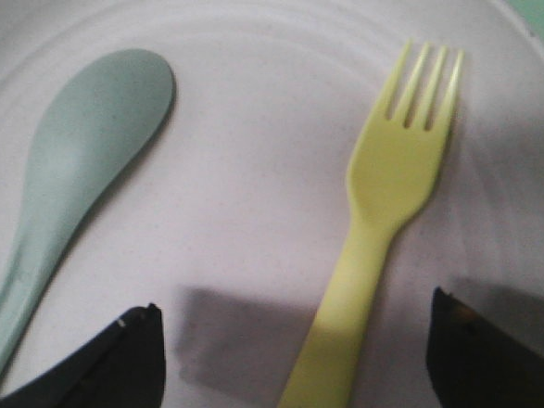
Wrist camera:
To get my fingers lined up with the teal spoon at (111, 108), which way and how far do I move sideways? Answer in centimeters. left 5.7
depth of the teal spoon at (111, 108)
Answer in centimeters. 14.2
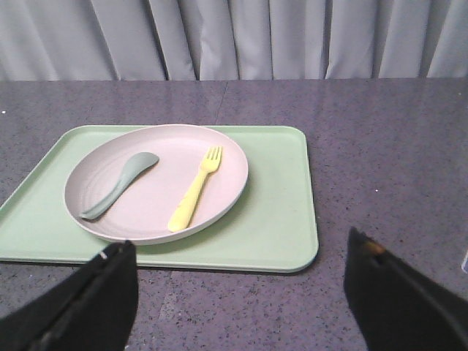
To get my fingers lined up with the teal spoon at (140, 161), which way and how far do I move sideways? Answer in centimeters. left 12.8
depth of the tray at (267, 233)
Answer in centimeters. 39.4
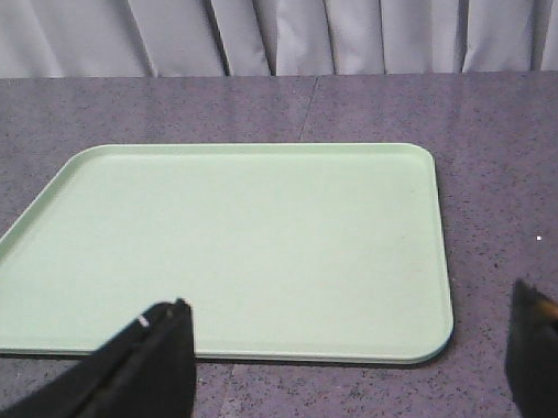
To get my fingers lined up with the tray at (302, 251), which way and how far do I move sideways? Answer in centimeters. left 3.3
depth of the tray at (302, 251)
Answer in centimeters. 44.4
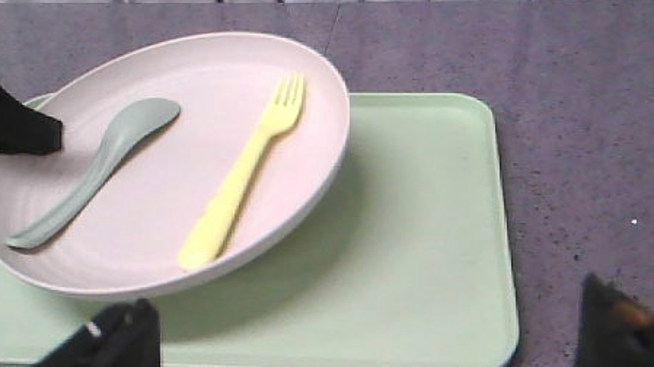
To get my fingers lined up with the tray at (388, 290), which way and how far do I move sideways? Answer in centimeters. right 1.7
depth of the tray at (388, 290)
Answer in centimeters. 40.4
